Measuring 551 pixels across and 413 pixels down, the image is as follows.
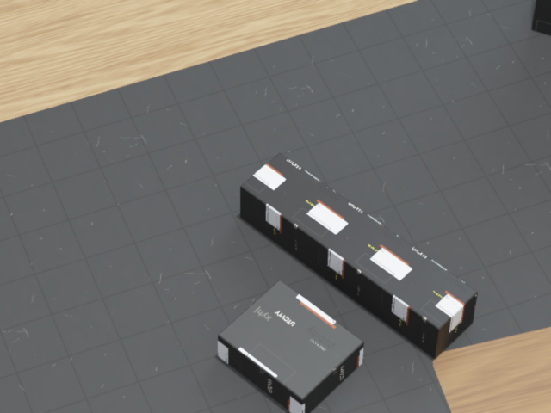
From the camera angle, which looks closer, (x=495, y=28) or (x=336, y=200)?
(x=336, y=200)

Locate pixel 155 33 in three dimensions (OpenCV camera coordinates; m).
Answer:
(-0.161, -0.231, 2.691)

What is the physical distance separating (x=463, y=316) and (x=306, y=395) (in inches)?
5.60

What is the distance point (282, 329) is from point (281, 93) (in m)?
0.27

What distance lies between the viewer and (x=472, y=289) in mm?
1527

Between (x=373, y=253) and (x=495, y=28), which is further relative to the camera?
(x=495, y=28)

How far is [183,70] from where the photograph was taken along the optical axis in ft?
5.63

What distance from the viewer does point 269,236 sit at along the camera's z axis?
1603 mm

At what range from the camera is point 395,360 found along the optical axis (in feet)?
5.04

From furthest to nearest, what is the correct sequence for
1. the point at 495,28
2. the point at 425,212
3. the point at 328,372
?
1. the point at 495,28
2. the point at 425,212
3. the point at 328,372

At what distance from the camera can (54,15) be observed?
2.71 metres

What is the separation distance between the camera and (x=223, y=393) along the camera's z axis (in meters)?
1.52

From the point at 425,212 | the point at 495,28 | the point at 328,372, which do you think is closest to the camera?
the point at 328,372

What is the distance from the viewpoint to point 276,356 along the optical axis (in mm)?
1502

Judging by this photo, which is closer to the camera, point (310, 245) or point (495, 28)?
point (310, 245)

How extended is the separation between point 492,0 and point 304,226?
334 mm

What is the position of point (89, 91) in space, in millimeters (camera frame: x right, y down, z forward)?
(-243, -150, 2627)

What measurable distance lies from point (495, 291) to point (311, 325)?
0.16 meters

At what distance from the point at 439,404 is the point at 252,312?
0.16 meters

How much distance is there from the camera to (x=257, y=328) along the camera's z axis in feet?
4.98

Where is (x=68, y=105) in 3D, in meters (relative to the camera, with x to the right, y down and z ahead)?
(-0.174, -0.085, 1.691)

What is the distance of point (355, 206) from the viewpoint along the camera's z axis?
1.63m

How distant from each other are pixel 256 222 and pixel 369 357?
0.15 meters
